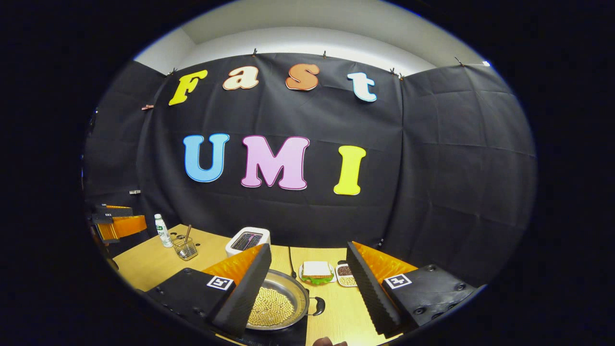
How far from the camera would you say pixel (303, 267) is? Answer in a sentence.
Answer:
The camera is 20.5 inches from pixel (303, 267).
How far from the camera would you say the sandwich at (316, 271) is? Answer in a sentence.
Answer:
The camera is 18.7 inches from the sandwich at (316, 271).
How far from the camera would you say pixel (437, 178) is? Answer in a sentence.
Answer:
The camera is 25.5 inches from pixel (437, 178).
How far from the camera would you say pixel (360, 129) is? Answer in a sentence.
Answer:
The camera is 33.9 inches from pixel (360, 129).
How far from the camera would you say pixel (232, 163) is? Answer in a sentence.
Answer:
The camera is 31.5 inches from pixel (232, 163).
